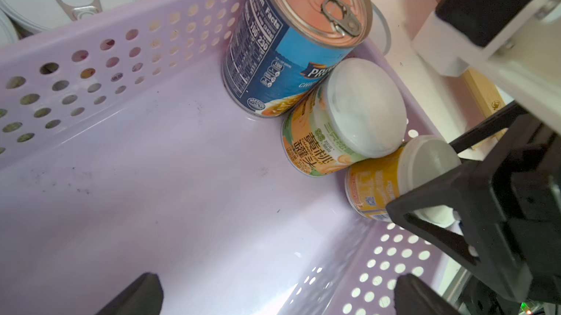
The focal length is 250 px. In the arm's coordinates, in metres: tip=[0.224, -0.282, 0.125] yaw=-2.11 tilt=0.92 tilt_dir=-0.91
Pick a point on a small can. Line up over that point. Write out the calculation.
Small can: pixel (306, 11)
Going straight down, the gripper lands at: (216, 268)
Gap right in the image ≈ 0.020 m
Gap up in the image ≈ 0.141 m
Image right, in the arm's axes = (cos(yaw), sin(yaw)) = (cos(-2.11), sin(-2.11)) = (-0.513, -0.858)
Image up, in the arm's axes = (-sin(yaw), cos(yaw)) = (0.858, -0.513)
Move = gap right × image right + gap up × image up = 0.020 × (-0.513, -0.858) + 0.141 × (0.858, -0.513) = (0.111, -0.089) m
Goal = tip + move = (0.224, -0.282) + (0.111, -0.089) = (0.335, -0.371) m
Length of the move = √(0.111² + (-0.089)²) = 0.142 m
Already lined up (within 0.02 m)? 0.142 ≥ 0.02, so no
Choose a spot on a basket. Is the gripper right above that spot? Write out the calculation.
Basket: pixel (100, 169)
Going straight down, the gripper lands at: (216, 268)
Gap right in the image ≈ -0.088 m
Gap up in the image ≈ 0.064 m
Image right, in the arm's axes = (cos(yaw), sin(yaw)) = (cos(-2.11), sin(-2.11)) = (-0.513, -0.858)
Image up, in the arm's axes = (-sin(yaw), cos(yaw)) = (0.858, -0.513)
Move = gap right × image right + gap up × image up = -0.088 × (-0.513, -0.858) + 0.064 × (0.858, -0.513) = (0.100, 0.043) m
Goal = tip + move = (0.224, -0.282) + (0.100, 0.043) = (0.324, -0.239) m
Length of the move = √(0.100² + 0.043²) = 0.109 m
Lined up (within 0.02 m)? 0.109 ≥ 0.02, so no
